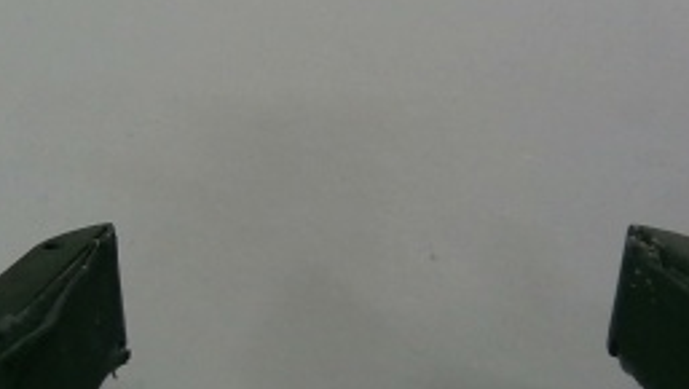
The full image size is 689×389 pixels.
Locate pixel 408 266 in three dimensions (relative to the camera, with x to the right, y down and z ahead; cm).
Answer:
(1.6, 1.8, 14.3)

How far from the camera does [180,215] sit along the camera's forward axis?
148 mm

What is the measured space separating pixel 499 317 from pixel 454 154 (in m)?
0.049

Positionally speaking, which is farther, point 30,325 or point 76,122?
point 76,122

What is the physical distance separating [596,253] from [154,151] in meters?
0.119

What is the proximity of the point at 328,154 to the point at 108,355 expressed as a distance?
0.090 m

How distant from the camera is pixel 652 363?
0.084 m

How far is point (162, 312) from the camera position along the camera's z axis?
0.433ft

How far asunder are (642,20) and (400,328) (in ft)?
0.472

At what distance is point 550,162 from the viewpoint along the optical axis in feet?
0.541

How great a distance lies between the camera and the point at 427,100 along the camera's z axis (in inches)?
6.93

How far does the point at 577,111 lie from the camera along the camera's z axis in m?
0.177

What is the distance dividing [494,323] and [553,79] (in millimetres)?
86

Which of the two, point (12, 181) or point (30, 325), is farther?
point (12, 181)

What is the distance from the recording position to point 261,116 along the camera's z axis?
0.169 m

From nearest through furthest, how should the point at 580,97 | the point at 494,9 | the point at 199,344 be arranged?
the point at 199,344 < the point at 580,97 < the point at 494,9

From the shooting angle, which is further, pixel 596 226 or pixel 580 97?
pixel 580 97

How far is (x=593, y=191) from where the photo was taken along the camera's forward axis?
0.160 metres

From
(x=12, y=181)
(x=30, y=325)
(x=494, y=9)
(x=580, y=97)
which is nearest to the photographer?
(x=30, y=325)

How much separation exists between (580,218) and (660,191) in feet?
0.086

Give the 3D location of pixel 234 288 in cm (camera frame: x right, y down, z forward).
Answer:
(-2.6, 2.2, 13.7)

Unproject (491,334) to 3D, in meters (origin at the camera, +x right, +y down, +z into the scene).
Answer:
(0.034, 0.032, 0.134)

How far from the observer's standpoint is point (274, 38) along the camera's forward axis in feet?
0.616
